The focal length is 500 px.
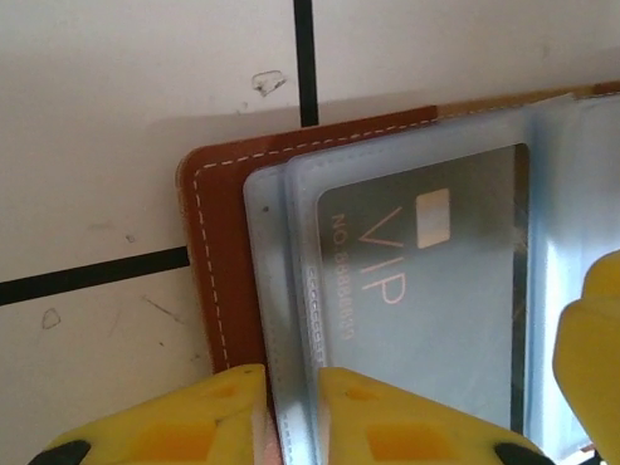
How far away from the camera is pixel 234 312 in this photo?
3.56 inches

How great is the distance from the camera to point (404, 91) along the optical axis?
105mm

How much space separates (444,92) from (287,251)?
52 millimetres

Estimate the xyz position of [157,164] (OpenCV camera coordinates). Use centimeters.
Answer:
(-2.7, -1.2, 8.5)

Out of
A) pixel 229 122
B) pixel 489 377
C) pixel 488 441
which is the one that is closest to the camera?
pixel 488 441

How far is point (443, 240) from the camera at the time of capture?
0.104 m

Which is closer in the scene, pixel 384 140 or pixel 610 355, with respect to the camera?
pixel 610 355

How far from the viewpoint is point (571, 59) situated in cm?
12.5

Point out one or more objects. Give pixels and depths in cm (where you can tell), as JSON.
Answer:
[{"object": "VIP credit card", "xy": [425, 269], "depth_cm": 10.3}, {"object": "clear pocket leaf", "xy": [289, 282]}]

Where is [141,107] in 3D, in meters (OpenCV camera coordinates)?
(-0.028, -0.021, 0.082)

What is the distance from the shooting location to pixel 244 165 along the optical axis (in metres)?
0.085

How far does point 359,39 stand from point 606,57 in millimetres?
76

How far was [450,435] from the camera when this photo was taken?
68mm

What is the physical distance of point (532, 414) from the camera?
0.417 feet

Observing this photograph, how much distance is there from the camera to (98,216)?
83mm

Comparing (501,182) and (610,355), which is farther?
(501,182)

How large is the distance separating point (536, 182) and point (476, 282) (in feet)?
0.089
